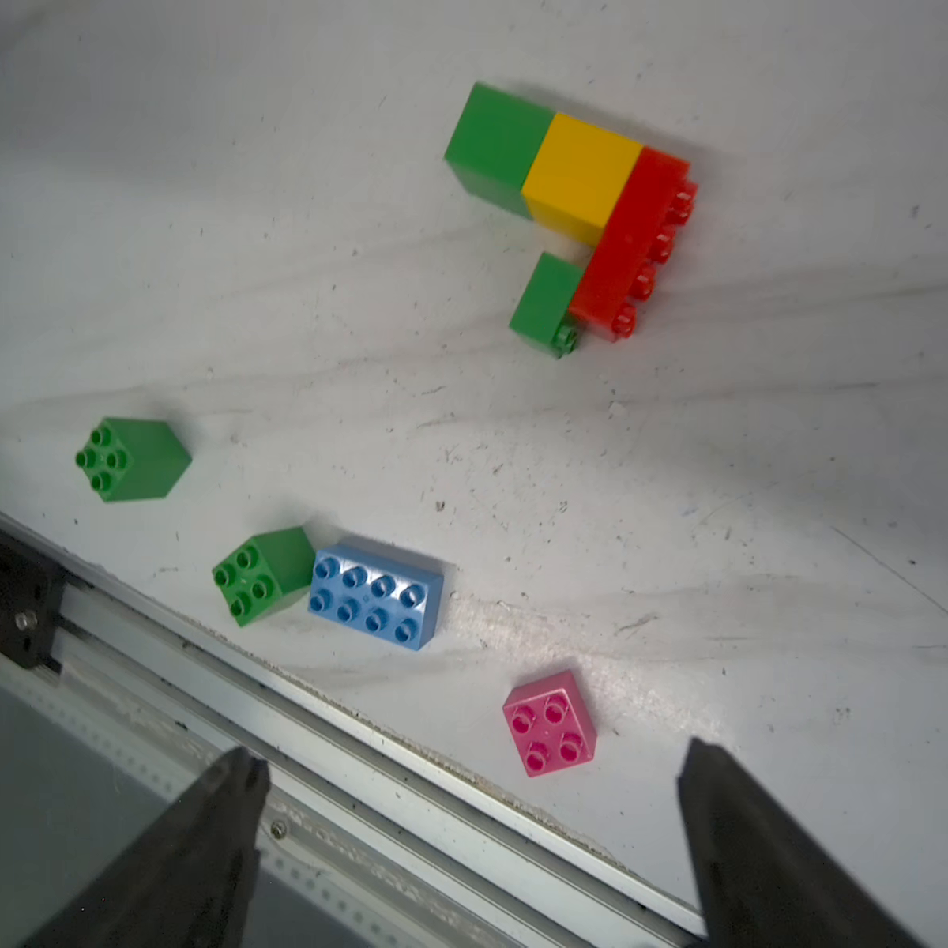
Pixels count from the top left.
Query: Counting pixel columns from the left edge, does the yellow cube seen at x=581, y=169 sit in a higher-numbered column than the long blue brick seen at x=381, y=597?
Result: yes
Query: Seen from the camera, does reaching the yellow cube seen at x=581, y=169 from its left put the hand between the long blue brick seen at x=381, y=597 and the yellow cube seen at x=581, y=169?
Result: yes
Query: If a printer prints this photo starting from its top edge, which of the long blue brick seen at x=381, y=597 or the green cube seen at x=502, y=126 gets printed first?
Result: the green cube
